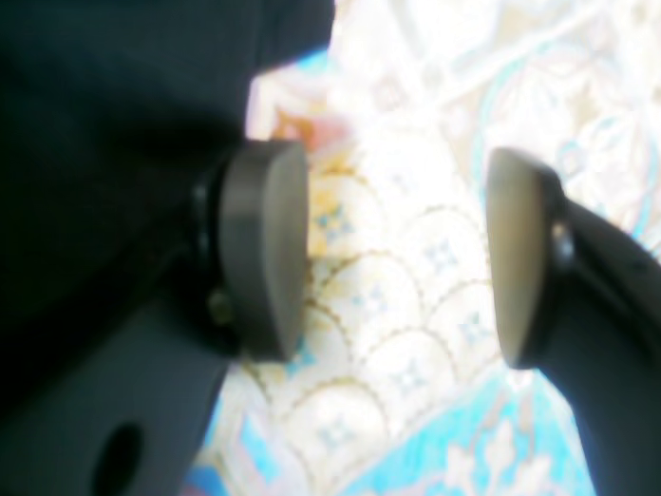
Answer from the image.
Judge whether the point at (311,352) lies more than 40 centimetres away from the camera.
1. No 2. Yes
1
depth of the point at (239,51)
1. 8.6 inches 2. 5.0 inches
2
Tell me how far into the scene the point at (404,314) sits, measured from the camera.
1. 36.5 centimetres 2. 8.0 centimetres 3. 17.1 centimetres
3
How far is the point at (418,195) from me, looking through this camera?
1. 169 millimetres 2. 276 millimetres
1
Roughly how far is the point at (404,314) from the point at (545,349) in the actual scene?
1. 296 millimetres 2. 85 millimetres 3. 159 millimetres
2
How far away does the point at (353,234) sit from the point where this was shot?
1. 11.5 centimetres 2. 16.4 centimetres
2
